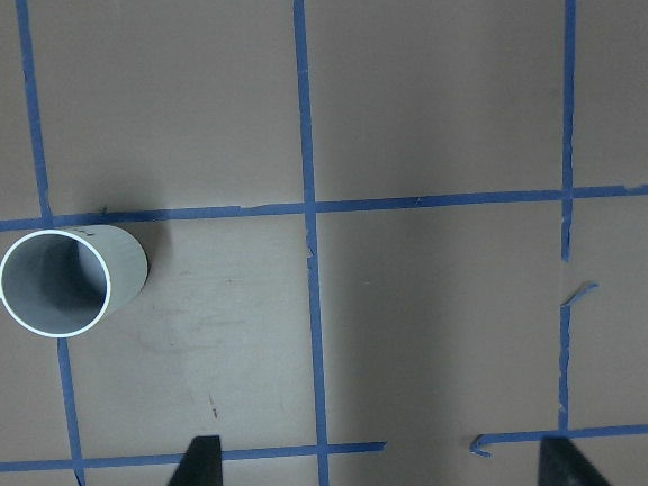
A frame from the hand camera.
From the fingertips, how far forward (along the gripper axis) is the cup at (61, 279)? 307 mm
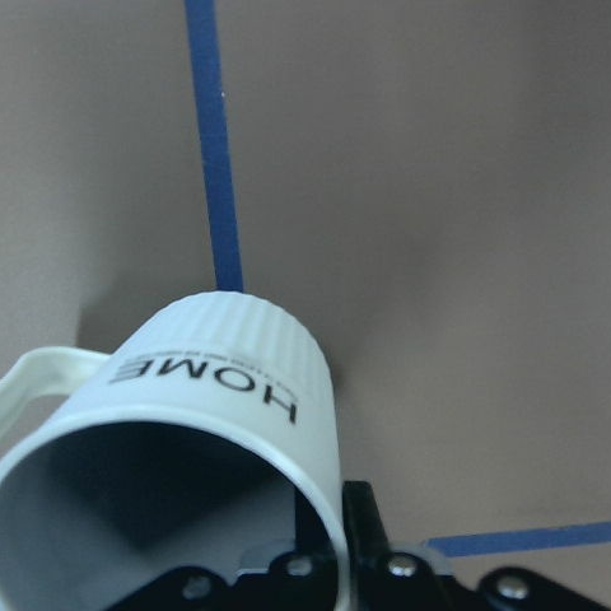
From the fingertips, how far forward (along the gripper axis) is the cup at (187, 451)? 63 mm
